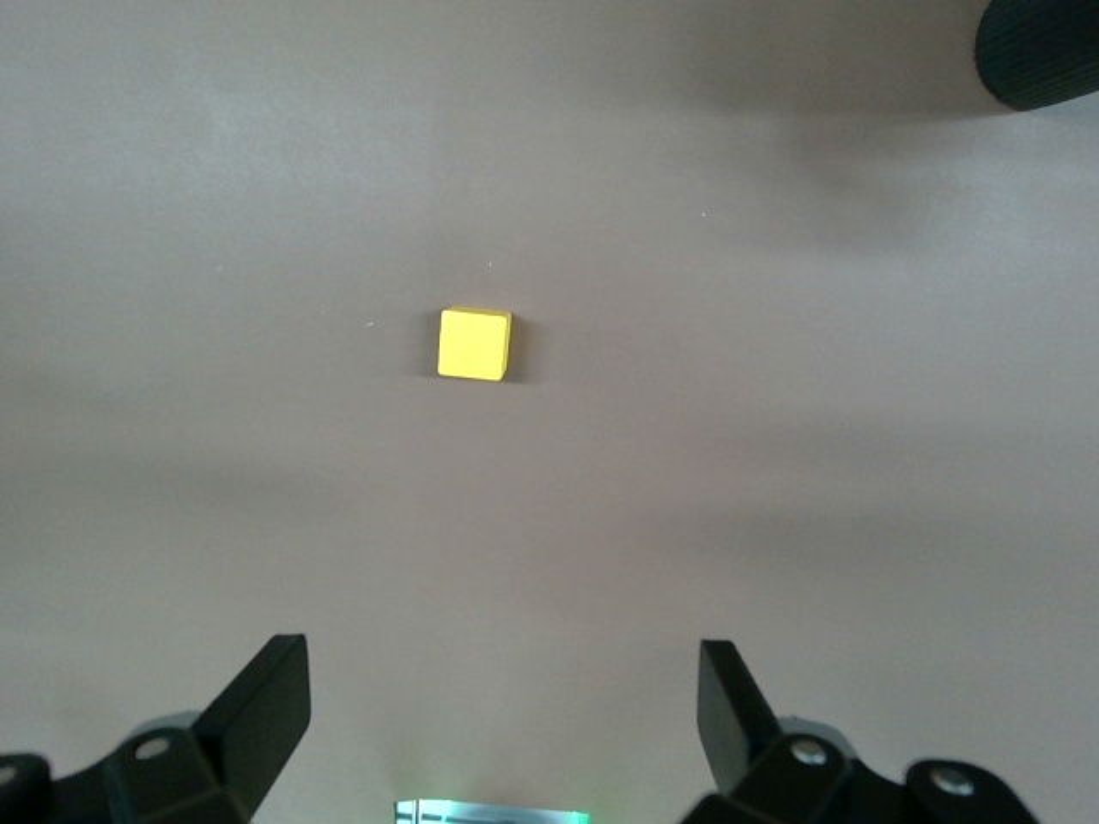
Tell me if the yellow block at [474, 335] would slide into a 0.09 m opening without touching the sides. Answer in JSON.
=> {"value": true}
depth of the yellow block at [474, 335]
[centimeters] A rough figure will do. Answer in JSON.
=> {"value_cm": 50}
